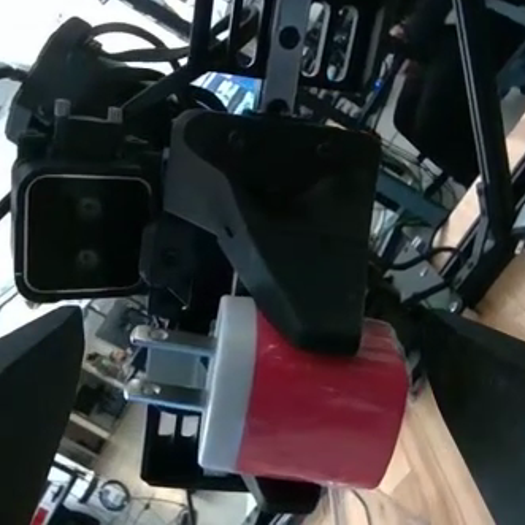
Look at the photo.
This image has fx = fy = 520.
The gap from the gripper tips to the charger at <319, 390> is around 25 mm.
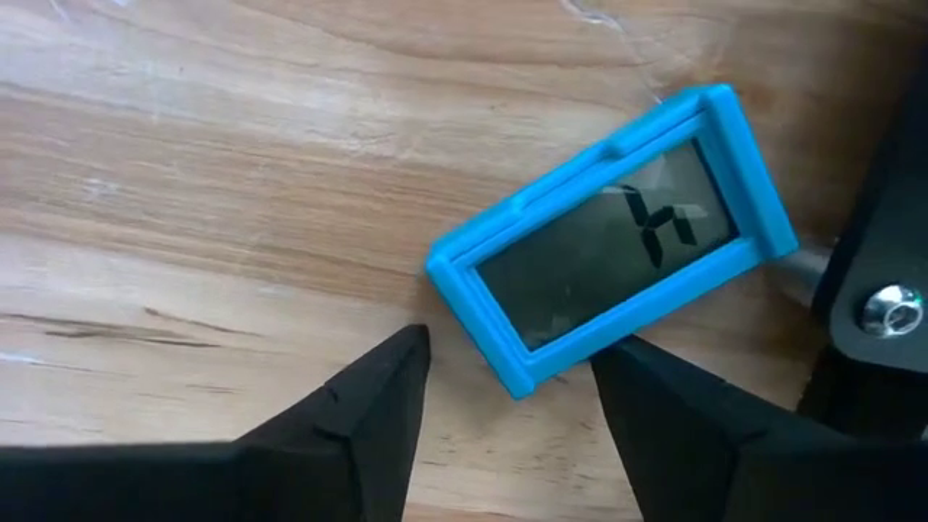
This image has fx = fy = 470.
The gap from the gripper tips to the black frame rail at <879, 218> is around 70 mm.
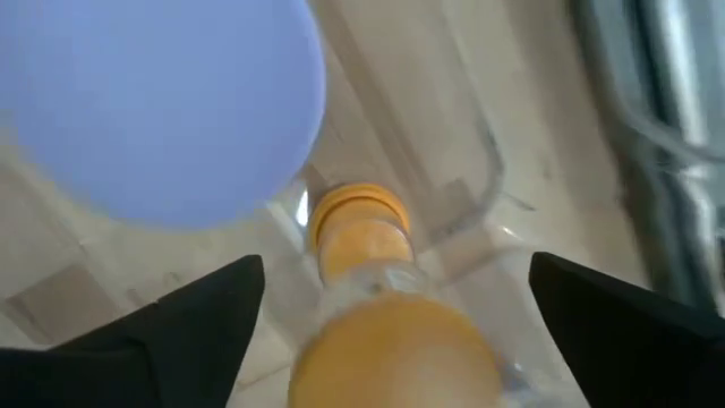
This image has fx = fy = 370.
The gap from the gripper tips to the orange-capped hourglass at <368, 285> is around 32 mm.
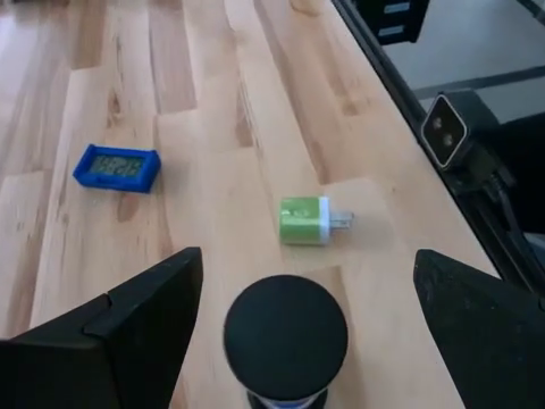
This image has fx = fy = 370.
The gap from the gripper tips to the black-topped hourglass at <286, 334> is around 37 mm.
